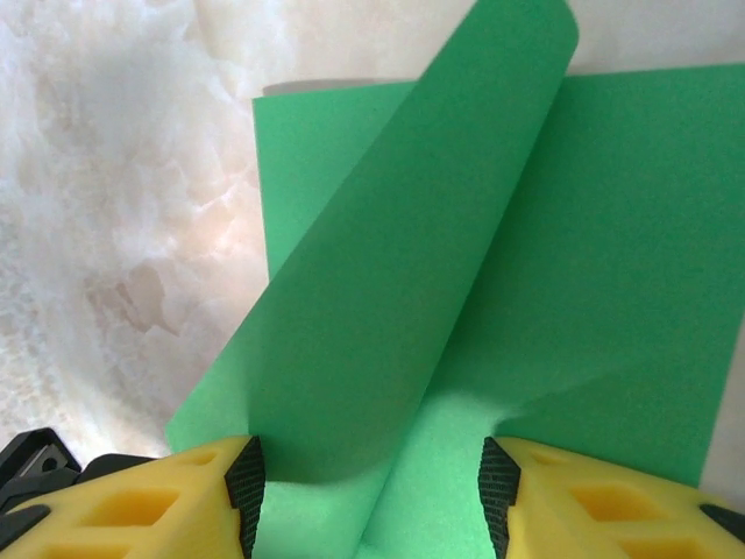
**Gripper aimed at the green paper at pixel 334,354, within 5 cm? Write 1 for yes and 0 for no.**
1

